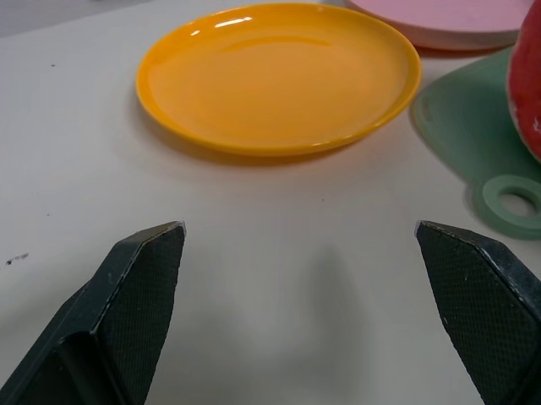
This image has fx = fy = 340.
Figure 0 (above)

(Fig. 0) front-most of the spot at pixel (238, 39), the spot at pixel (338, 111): The spot at pixel (338, 111)
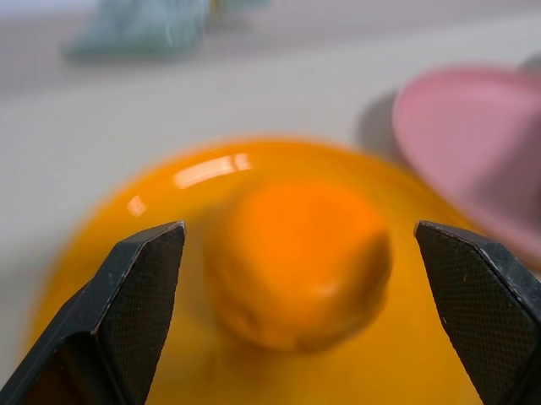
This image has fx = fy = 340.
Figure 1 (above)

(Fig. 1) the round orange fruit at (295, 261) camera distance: 10.0 centimetres
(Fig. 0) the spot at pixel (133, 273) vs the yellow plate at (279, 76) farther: The yellow plate at (279, 76)
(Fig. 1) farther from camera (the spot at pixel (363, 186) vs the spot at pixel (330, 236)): The spot at pixel (363, 186)
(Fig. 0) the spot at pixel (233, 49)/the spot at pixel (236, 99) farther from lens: The spot at pixel (233, 49)
